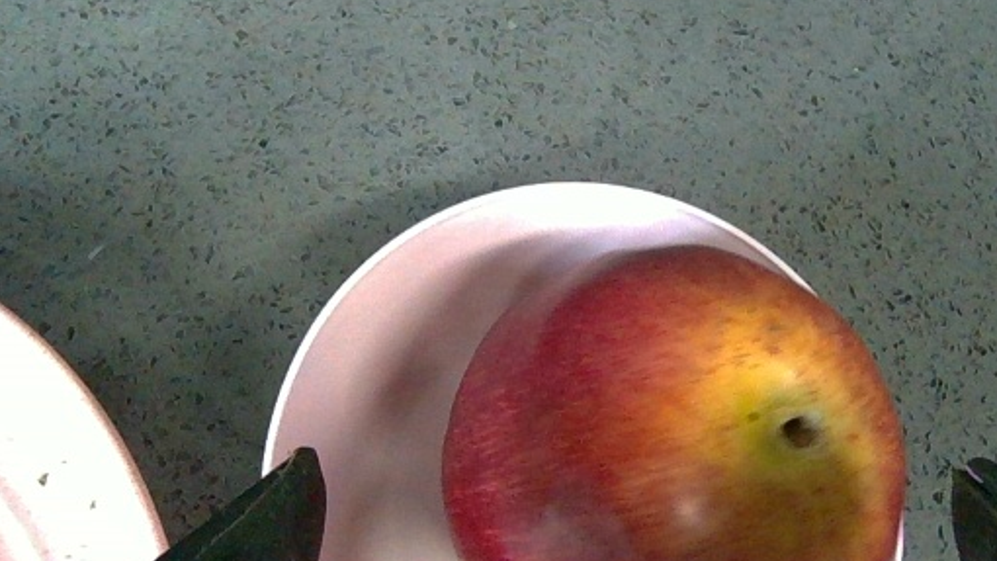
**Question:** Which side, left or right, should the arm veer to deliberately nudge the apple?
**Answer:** right

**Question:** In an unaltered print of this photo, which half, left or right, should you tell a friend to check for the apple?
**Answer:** right

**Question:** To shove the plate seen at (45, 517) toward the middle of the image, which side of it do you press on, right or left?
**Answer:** left

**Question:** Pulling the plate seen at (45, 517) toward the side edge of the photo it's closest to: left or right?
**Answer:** left

